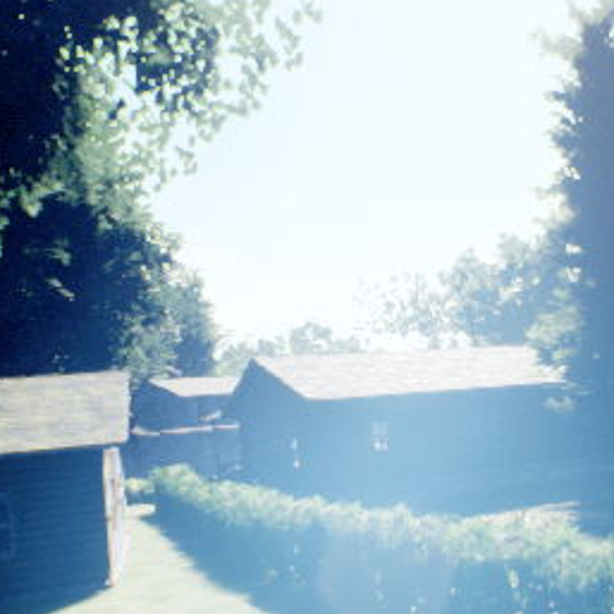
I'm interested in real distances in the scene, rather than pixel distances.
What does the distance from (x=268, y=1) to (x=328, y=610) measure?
1234 cm

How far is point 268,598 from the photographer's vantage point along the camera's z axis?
1587 centimetres

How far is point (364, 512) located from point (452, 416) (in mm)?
16333

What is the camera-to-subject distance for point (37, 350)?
1719 inches

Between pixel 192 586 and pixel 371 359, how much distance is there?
17.3m

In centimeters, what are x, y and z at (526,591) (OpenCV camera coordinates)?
(283, 366, 920)

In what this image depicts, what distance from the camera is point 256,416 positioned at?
115 feet

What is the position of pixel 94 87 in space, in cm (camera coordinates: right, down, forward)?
(-471, -494, 1903)

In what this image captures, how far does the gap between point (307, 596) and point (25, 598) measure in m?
7.63

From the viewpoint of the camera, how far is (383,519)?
13.5 metres

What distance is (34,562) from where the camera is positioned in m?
19.0

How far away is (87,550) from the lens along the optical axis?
19.3m

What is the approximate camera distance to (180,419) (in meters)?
77.3

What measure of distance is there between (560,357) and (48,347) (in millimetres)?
26688

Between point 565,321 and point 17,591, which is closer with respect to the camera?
point 17,591

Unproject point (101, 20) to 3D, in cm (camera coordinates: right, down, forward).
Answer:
(-393, -561, 1661)

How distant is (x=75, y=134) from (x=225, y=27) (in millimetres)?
4306

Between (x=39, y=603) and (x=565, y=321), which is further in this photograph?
(x=565, y=321)

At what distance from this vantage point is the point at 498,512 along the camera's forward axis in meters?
25.0

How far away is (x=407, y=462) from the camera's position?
96.8ft

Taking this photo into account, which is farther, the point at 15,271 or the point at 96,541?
the point at 15,271
